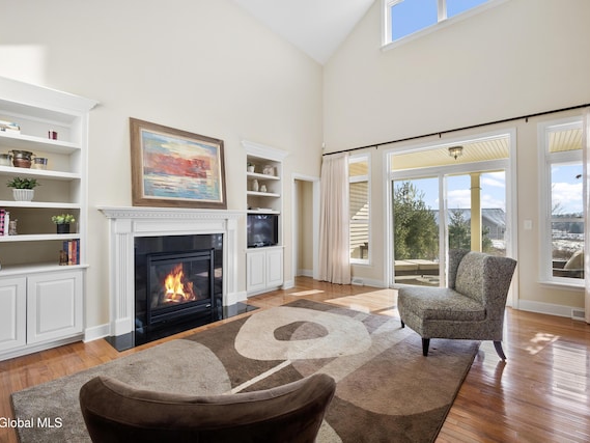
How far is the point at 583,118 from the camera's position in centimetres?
370

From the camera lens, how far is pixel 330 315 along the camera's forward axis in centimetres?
375

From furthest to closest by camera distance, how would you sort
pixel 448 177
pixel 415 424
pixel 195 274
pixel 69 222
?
1. pixel 448 177
2. pixel 195 274
3. pixel 69 222
4. pixel 415 424

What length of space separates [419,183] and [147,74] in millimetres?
4448

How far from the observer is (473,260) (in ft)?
9.93

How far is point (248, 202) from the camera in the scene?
5.35 m

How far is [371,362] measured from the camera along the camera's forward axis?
2547 mm

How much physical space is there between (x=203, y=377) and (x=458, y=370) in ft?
6.72

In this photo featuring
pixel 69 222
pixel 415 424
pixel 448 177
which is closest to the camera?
pixel 415 424

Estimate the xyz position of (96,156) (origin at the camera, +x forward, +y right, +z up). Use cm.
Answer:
(307, -211, 69)

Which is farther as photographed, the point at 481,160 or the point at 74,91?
the point at 481,160

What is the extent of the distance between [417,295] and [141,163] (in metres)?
3.38

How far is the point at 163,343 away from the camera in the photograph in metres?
2.88

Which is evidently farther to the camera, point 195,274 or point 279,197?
point 279,197

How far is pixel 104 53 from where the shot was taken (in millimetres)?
3139

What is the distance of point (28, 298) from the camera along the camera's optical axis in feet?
8.46

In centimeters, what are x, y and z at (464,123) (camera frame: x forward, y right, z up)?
(460, 260, 150)

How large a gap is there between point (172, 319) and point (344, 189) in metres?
3.73

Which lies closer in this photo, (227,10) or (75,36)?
(75,36)

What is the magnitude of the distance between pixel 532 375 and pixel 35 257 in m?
4.64

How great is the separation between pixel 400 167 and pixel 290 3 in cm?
330

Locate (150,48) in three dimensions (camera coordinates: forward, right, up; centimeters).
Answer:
(353, -176, 211)

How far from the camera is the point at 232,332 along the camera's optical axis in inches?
126
